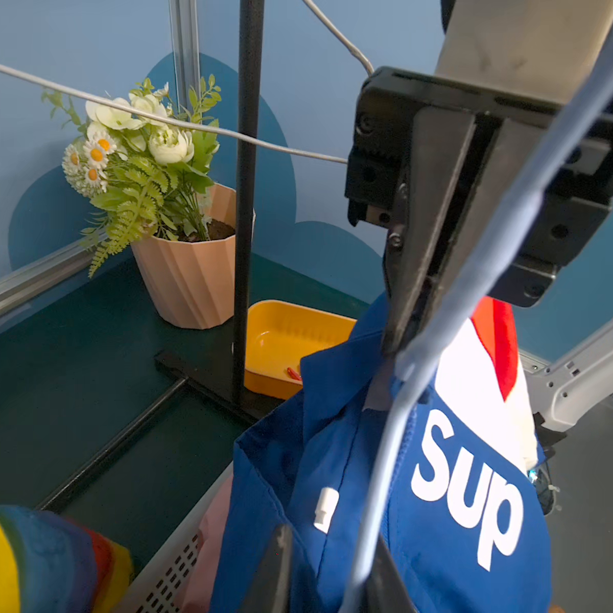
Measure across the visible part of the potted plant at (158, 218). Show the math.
Real size: about 30.7 cm
Edges: (130, 113), (187, 327)
Size in the image = sqrt((187 - 130)^2 + (327 - 113)^2) = 221 px
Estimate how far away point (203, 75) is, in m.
0.65
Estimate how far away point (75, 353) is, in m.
0.52
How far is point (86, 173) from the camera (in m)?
0.35
